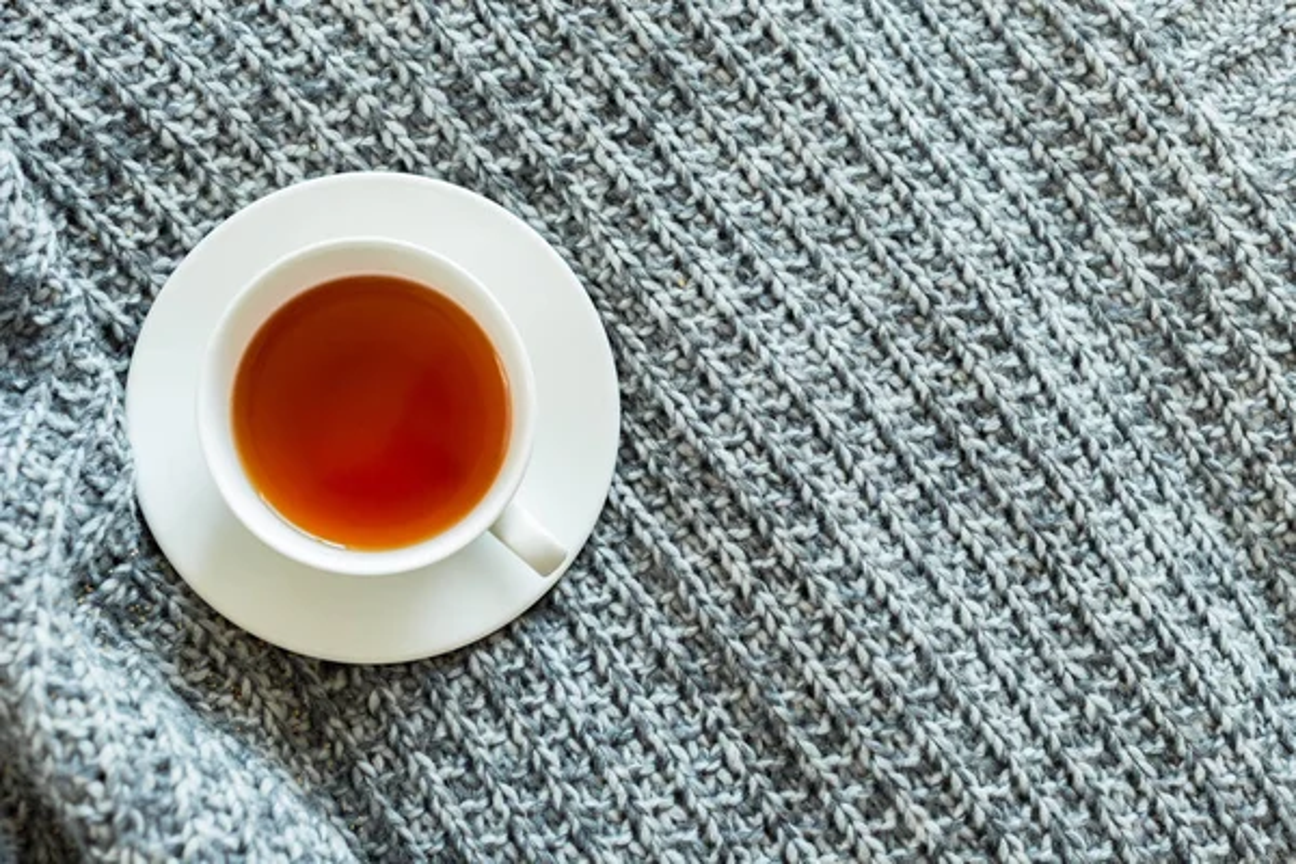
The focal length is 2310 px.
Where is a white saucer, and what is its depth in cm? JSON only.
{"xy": [433, 588], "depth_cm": 67.8}
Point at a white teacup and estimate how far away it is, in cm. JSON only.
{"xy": [420, 273], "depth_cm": 66.3}
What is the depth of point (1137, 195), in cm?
72.0
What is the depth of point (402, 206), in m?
0.683
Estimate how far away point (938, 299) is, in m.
0.712
